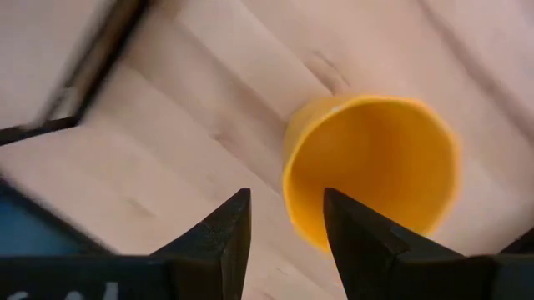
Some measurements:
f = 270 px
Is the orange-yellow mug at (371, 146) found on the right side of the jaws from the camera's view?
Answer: Yes.
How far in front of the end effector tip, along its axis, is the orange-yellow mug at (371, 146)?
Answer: 3.9 in.
